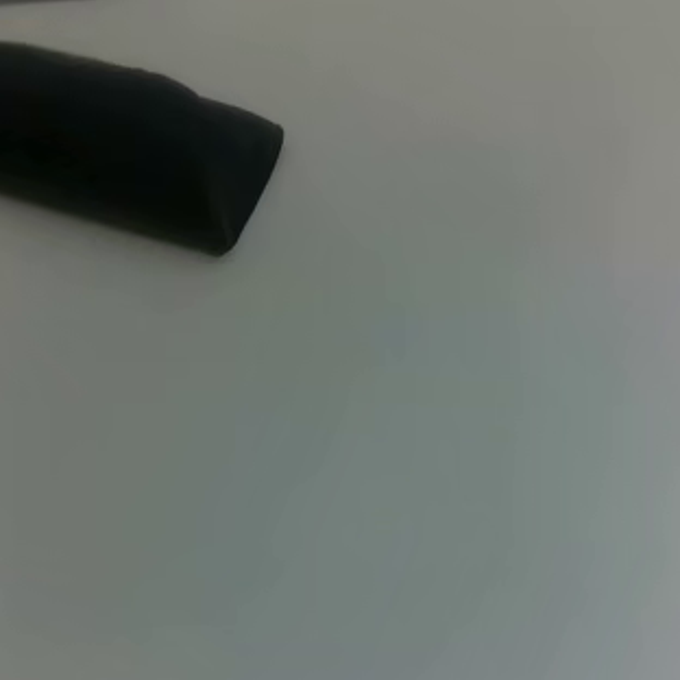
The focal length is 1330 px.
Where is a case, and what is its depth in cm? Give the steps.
Location: (62, 140)
Edge pixels: (34, 204), (77, 58)
Size in the image = √((77 − 34)² + (204 − 58)²) = 152 px
True size ≈ 5.9 cm
Depth = focal length × true size ÷ size in the image = 1330 × 5.9 ÷ 152 = 51.6 cm
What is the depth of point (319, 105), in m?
0.577
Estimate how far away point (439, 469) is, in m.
0.465
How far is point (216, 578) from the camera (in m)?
0.445
